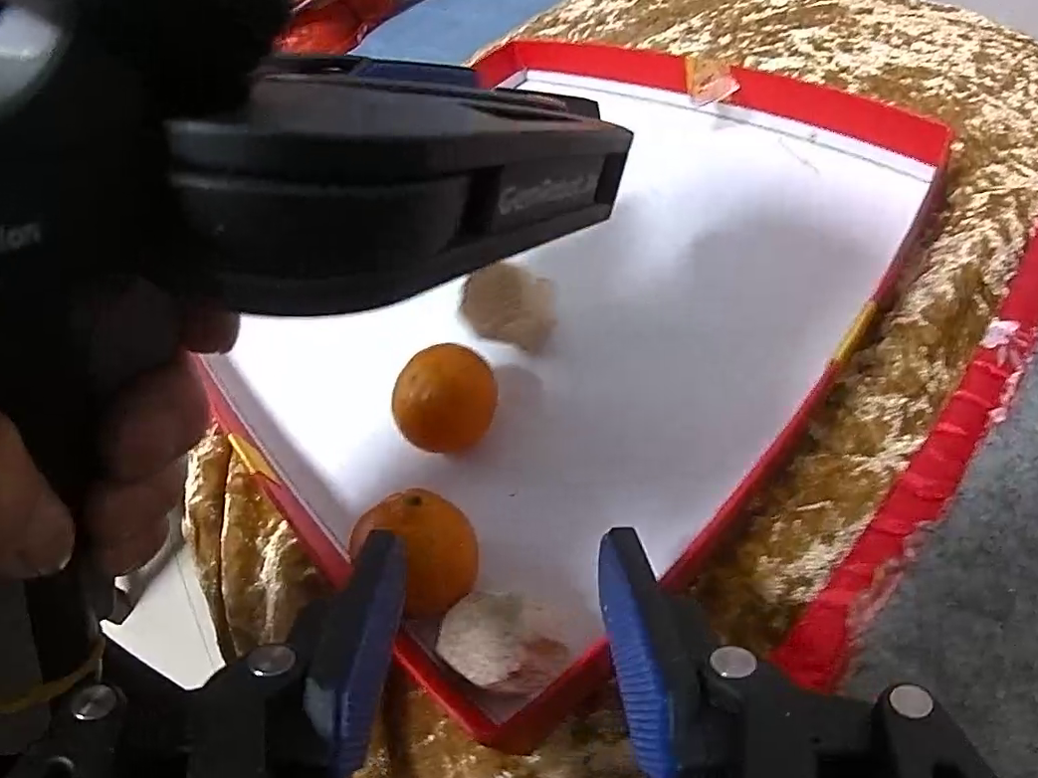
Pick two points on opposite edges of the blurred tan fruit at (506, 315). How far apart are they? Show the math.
Physical span: about 3.0 cm
Edges: (497, 342), (523, 267)
Apparent span = sqrt((523 - 497)^2 + (342 - 267)^2) = 79 px
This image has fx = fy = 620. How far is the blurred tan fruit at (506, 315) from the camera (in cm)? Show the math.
Depth = focal length * physical span / apparent span = 620 * 3.0 / 79 = 23.5 cm
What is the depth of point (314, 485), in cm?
20.7
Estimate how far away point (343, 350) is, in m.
0.245
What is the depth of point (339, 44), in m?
0.544
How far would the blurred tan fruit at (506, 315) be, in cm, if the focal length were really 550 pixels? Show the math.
Depth = focal length * physical span / apparent span = 550 * 3.0 / 79 = 20.9 cm
